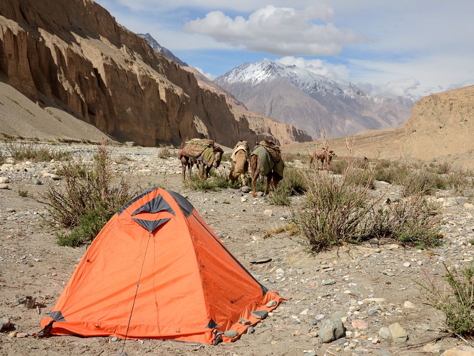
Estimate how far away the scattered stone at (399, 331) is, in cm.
366.0
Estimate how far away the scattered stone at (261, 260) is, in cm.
637.3
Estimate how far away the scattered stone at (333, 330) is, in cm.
386.7
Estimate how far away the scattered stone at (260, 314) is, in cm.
466.4
